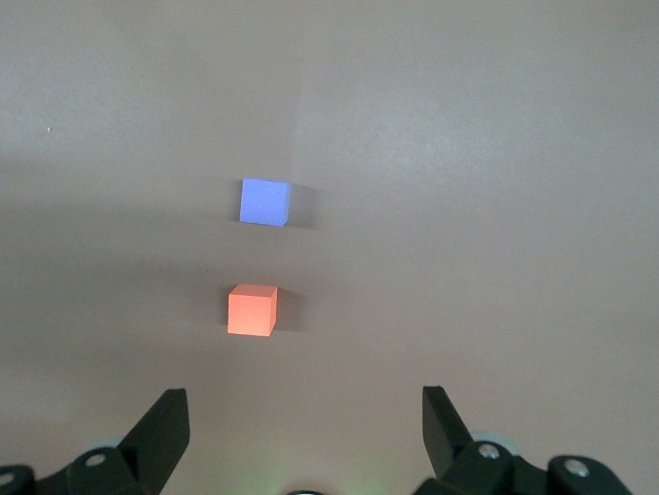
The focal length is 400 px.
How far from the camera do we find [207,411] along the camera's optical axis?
67.5 cm

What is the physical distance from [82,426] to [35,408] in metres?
0.085

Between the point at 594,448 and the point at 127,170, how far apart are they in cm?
88.2

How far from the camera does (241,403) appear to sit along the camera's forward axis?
67.1cm

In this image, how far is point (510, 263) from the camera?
608mm

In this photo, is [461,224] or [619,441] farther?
[619,441]

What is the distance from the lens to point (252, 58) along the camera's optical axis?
0.559 m

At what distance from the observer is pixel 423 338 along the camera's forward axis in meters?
0.637

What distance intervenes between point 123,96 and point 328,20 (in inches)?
12.44

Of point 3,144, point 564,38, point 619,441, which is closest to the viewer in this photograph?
point 564,38

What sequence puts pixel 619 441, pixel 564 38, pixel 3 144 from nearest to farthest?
pixel 564 38 → pixel 3 144 → pixel 619 441

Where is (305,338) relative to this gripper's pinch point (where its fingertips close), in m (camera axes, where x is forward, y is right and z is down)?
(0.480, -0.032, 0.085)

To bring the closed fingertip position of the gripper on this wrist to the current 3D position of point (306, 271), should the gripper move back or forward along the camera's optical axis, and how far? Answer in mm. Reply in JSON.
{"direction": "forward", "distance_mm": 458}

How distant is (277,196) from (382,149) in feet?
0.557

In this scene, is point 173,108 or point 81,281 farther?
point 81,281

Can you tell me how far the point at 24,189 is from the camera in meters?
0.607

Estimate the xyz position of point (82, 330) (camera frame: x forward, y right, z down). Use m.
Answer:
(0.652, -0.411, 0.134)

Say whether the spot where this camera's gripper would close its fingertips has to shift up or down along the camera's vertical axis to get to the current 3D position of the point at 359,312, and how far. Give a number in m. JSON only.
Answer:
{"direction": "down", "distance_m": 0.041}

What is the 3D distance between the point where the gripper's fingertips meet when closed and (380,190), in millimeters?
460

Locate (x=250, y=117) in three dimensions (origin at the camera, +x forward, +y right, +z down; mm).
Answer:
(576, -118, -191)

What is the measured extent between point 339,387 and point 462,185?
14.84 inches

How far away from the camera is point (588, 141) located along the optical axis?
0.568m

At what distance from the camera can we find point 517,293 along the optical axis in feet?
2.025

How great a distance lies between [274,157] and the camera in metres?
0.587

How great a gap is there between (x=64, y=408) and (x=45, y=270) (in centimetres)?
24.6

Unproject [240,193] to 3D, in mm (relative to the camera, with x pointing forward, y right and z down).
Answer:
(599, -138, -84)

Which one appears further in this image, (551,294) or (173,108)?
(551,294)
